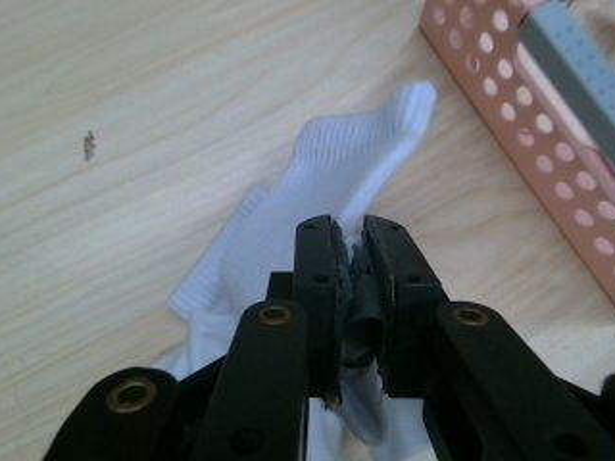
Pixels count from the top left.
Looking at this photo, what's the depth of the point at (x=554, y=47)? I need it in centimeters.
13.8

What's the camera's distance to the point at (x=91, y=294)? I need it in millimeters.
202

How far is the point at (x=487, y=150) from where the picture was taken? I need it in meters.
0.218

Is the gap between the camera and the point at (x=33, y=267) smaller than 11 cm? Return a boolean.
false

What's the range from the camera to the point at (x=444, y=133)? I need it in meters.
0.220

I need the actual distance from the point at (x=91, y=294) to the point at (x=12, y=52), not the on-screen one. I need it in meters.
0.142

